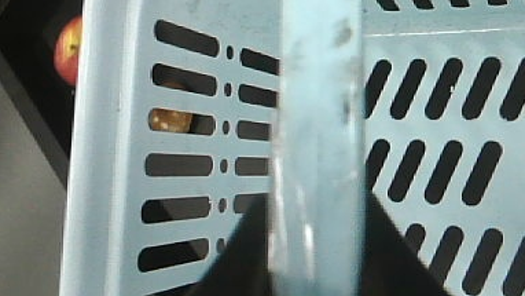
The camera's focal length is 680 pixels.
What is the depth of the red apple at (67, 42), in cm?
79.7
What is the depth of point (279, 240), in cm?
9.4
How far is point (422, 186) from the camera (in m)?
0.334
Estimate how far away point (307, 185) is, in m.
0.093
